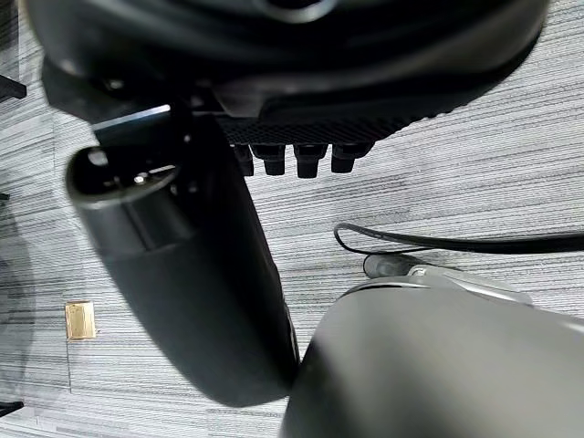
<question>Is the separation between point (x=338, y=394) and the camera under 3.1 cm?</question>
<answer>No</answer>
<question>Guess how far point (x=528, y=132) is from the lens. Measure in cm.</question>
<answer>Approx. 52.8 cm</answer>
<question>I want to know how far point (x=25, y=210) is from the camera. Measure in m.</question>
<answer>Approx. 0.958 m</answer>
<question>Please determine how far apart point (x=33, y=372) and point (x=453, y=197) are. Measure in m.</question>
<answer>Approx. 1.351 m</answer>
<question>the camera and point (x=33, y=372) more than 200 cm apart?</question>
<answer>No</answer>
